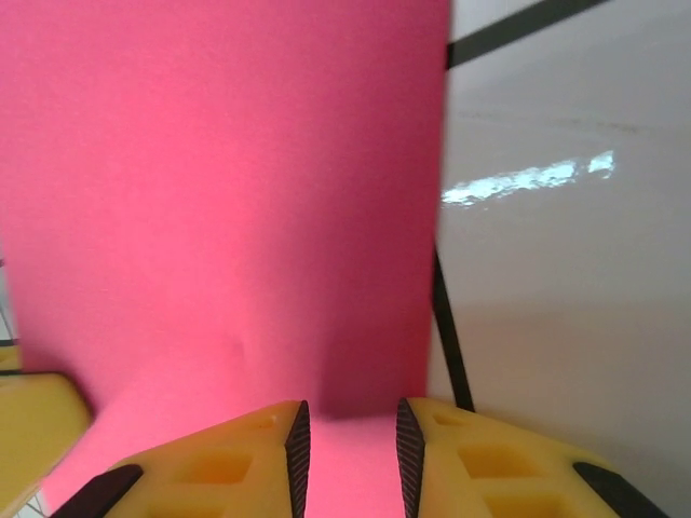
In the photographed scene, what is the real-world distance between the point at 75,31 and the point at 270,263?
6.9 cm

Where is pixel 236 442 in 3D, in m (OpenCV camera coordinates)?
(-0.018, 0.030, 0.071)

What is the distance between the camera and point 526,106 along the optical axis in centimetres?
6.6

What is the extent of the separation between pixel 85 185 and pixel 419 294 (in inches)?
3.54

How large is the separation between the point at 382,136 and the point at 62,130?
0.275 feet

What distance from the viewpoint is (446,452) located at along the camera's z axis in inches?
2.61

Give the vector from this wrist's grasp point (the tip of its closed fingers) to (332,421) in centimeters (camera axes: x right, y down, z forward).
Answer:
(-0.5, 0.3, 0.9)

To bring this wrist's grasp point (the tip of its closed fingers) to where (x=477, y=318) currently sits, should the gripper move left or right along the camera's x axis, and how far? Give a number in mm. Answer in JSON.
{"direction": "right", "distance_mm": 23}

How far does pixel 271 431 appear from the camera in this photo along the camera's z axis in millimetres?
75

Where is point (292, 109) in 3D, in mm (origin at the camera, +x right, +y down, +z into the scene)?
(-10, -30, 82)

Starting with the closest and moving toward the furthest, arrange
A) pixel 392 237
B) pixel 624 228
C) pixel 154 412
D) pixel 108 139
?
pixel 624 228 < pixel 392 237 < pixel 108 139 < pixel 154 412

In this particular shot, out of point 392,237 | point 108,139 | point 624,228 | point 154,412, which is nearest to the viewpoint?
point 624,228

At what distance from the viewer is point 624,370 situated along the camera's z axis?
68mm

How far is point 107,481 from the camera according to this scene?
6.0cm

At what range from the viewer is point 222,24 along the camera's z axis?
8.2 centimetres

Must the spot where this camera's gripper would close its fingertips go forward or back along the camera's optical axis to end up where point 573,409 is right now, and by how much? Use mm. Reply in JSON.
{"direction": "back", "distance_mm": 19}

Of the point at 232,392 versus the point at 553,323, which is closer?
the point at 553,323

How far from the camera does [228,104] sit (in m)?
0.09

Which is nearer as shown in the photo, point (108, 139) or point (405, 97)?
point (405, 97)

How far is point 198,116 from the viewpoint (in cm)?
9.2

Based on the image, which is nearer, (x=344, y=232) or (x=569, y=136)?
(x=569, y=136)

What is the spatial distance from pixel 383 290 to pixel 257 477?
42 mm

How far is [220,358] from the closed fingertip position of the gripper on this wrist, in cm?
4.2

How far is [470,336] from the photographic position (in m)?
0.08

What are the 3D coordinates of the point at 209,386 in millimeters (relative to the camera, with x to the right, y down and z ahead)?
(-38, 35, 120)

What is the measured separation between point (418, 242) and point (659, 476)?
5.6 centimetres

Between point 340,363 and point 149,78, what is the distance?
76mm
